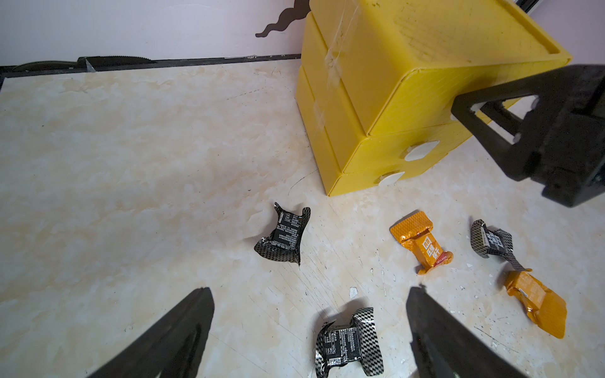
Please report the left/right offset of the black cookie packet @ (x=278, y=247) from the gripper. Give it in mm. Format: JSON Count right as positive. -> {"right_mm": -35}
How far in the gripper's pointing direction does the black cookie packet @ (x=278, y=247) lie beyond the fingertips? Give it in mm. Format: JSON -> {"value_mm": 150}
